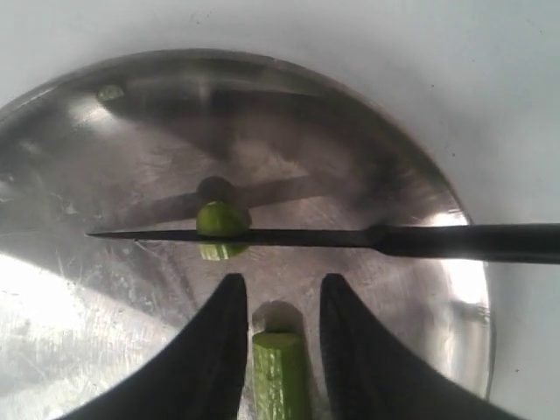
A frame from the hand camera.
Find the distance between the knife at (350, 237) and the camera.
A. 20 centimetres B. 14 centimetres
A

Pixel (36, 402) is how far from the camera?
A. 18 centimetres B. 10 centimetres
A

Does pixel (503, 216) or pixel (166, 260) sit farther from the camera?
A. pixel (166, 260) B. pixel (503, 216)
B

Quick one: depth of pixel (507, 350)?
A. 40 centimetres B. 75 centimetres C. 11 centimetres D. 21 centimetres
D

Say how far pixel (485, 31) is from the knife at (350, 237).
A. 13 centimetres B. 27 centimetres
A

